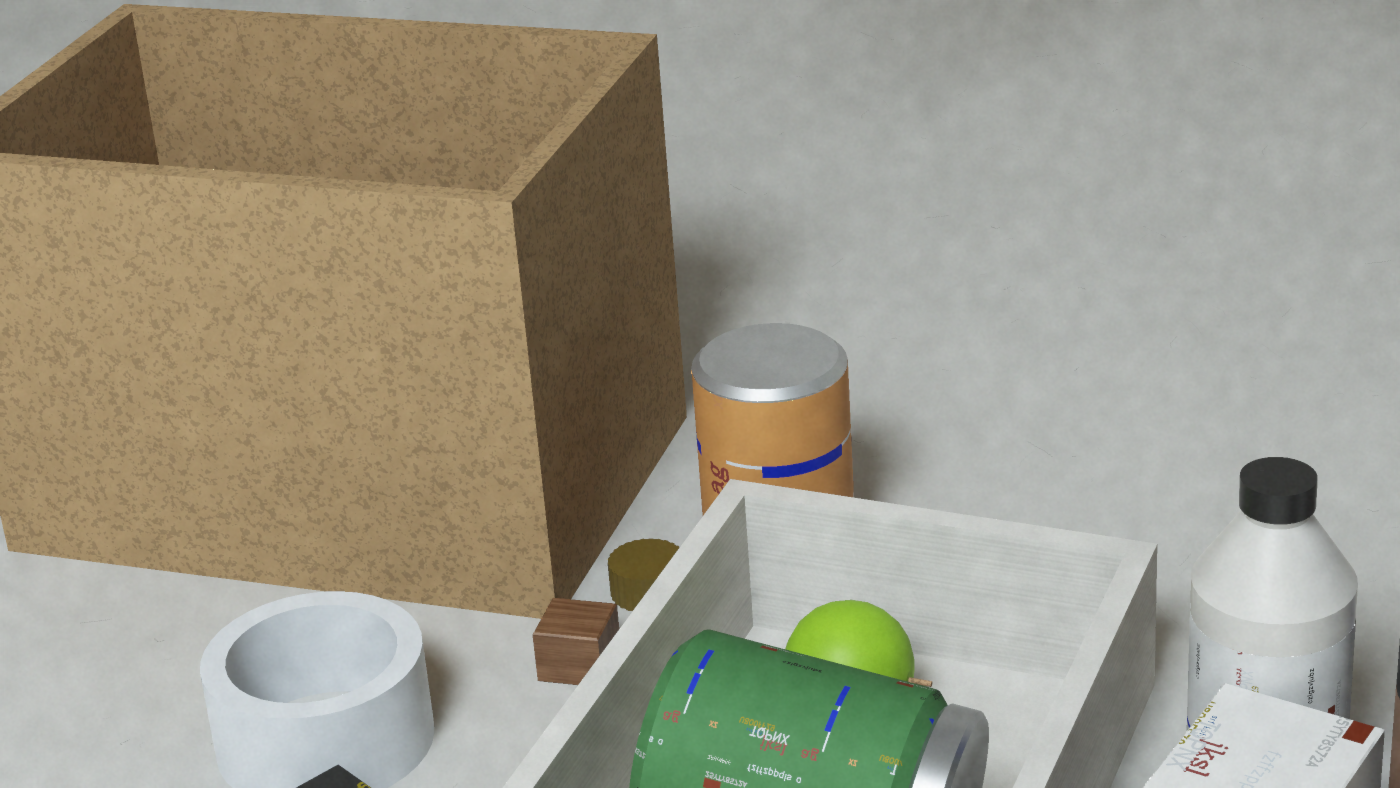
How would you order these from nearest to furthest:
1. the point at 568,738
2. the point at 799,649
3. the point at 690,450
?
the point at 568,738
the point at 799,649
the point at 690,450

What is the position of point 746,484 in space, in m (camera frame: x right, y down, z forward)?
(0.021, 0.042, 1.232)

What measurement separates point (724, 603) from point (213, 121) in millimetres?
421

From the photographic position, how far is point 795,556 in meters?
1.230

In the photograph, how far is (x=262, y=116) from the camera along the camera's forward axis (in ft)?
4.663

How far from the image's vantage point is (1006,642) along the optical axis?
1207mm

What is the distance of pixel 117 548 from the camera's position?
52.90 inches

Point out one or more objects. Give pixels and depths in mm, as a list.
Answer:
- block [572,638]: 1217 mm

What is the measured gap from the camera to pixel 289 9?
203.3cm

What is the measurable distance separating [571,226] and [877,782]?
1.223 ft

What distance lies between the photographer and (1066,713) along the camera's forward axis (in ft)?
3.484

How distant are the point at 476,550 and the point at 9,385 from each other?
9.78 inches

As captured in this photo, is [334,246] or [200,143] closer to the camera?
[334,246]

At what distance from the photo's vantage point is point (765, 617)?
125.4cm

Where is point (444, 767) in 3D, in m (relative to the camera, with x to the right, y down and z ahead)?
(-0.113, 0.165, 1.183)

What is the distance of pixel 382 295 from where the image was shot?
3.996 feet

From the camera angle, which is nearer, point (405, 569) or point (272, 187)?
point (272, 187)

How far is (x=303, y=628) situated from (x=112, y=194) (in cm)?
21.9
